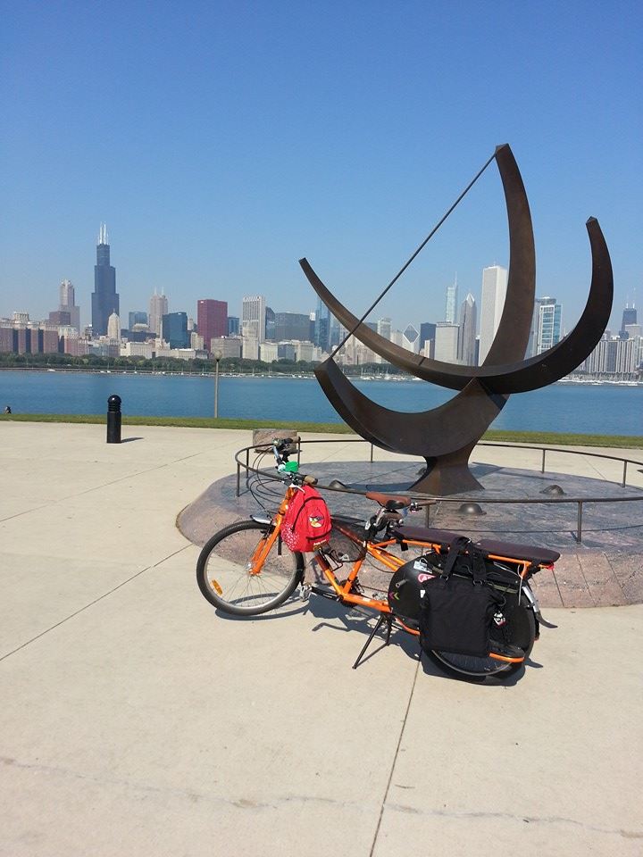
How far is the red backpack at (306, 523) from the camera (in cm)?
403.9
